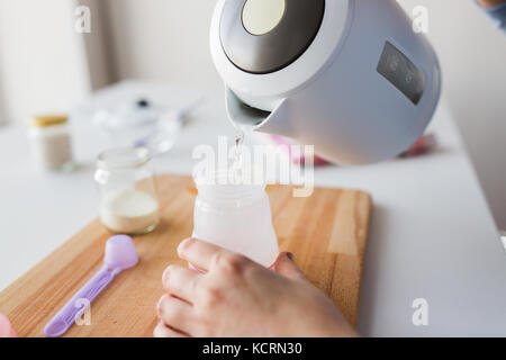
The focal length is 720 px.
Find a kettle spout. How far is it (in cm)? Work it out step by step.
Pixel: (259, 116)
Opposite edges: (226, 106), (290, 126)
Apparent size = sqrt((290 - 226)^2 + (126 - 106)^2) = 67 px
True size ≈ 5.9 cm
Depth = focal length * true size / apparent size = 720 * 5.9 / 67 = 63.4 cm
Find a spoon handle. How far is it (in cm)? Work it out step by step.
Pixel: (79, 303)
Opposite edges: (47, 335), (114, 269)
Apparent size = sqrt((114 - 47)^2 + (335 - 269)^2) = 94 px
True size ≈ 7.9 cm
Depth = focal length * true size / apparent size = 720 * 7.9 / 94 = 60.5 cm
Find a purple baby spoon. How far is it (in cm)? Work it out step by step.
Pixel: (97, 284)
Opposite edges: (48, 335), (132, 241)
Apparent size = sqrt((132 - 48)^2 + (335 - 241)^2) = 126 px
True size ≈ 11.4 cm
Depth = focal length * true size / apparent size = 720 * 11.4 / 126 = 65.1 cm
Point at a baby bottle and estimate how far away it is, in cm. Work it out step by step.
Pixel: (236, 219)
Opposite edges: (195, 179), (277, 253)
Apparent size = sqrt((277 - 195)^2 + (253 - 179)^2) = 110 px
True size ≈ 9.4 cm
Depth = focal length * true size / apparent size = 720 * 9.4 / 110 = 61.5 cm
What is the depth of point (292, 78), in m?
0.574
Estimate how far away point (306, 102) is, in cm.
59.1
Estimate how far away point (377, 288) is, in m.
0.635
